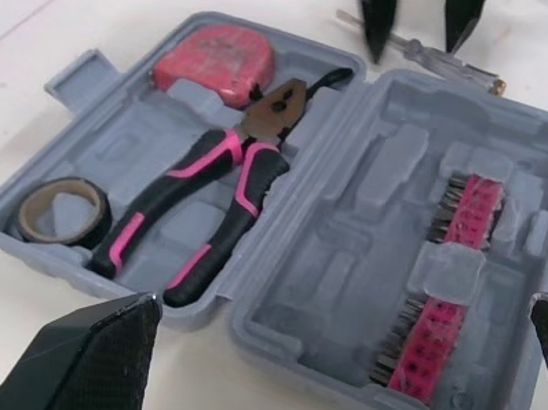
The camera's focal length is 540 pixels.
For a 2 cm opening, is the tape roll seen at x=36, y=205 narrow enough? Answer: No
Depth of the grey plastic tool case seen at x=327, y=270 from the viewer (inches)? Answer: Approximately 9.5 in.
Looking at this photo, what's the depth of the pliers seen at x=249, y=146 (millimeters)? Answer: I'd estimate 273 mm.
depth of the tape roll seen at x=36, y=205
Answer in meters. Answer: 0.257 m or so.
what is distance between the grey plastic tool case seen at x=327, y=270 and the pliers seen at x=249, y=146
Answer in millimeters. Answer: It's about 78 mm.
